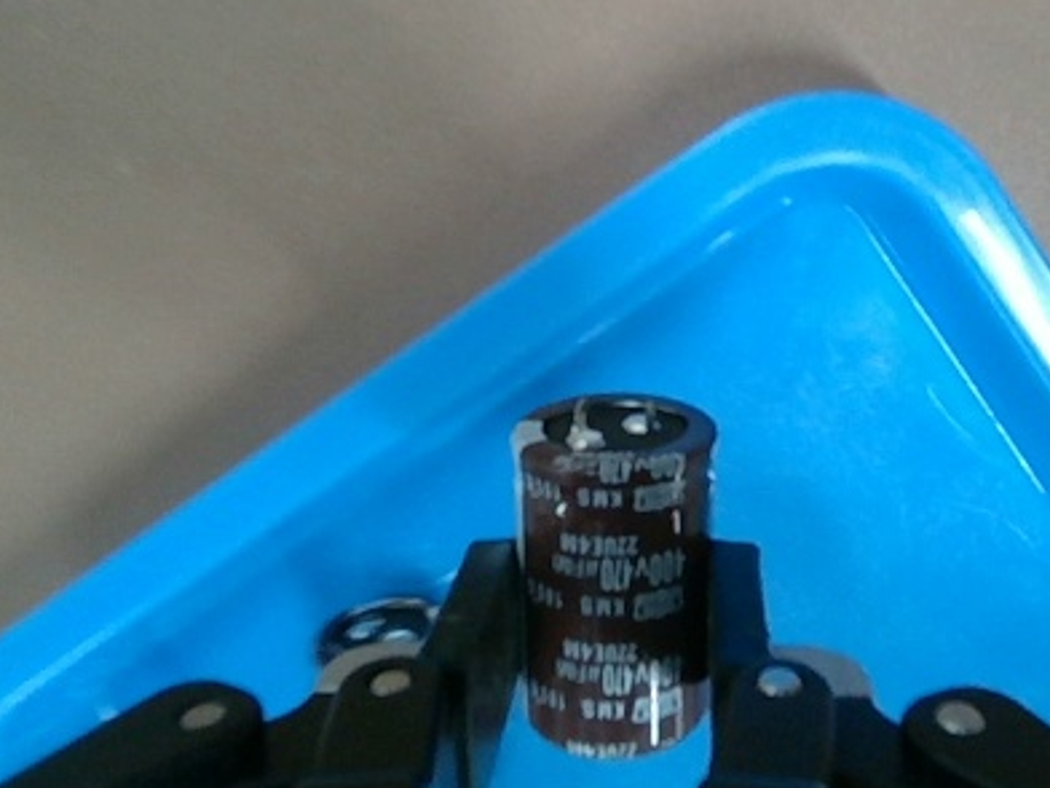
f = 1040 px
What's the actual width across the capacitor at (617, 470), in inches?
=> Just about 1.0 inches.
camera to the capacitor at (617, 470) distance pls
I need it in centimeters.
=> 14.2 centimeters from the camera.
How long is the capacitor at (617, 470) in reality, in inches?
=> Somewhere around 2.1 inches.
